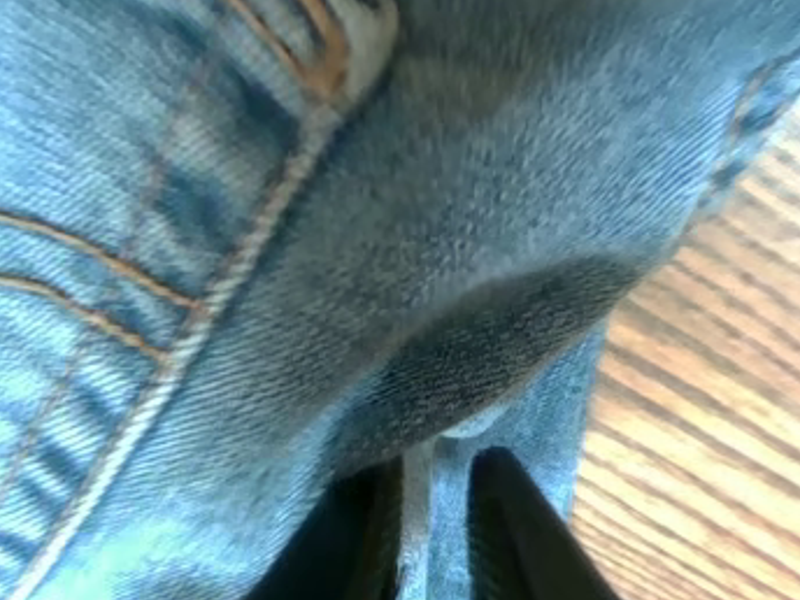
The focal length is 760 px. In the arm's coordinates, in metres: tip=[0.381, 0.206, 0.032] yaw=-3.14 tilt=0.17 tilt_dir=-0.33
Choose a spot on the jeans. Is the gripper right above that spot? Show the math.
Jeans: pixel (233, 91)
Where the gripper would land: (468, 335)
Offset right in the picture ≈ -0.035 m
Offset up in the picture ≈ 0.041 m
Picture right, in the arm's axes = (cos(yaw), sin(yaw)) = (cos(-3.14), sin(-3.14)) = (-1.000, -0.002)
Picture up, in the arm's axes = (-sin(yaw), cos(yaw)) = (0.002, -1.000)
Move = offset right · picture right + offset up · picture up = -0.035 · (-1.000, -0.002) + 0.041 · (0.002, -1.000) = (0.035, -0.041) m
New position = tip + move = (0.381, 0.206) + (0.035, -0.041) = (0.416, 0.165) m
Distance to move = √(0.035² + (-0.041)²) = 0.054 m
Lined up (within 0.02 m)? 0.054 ≥ 0.02, so no
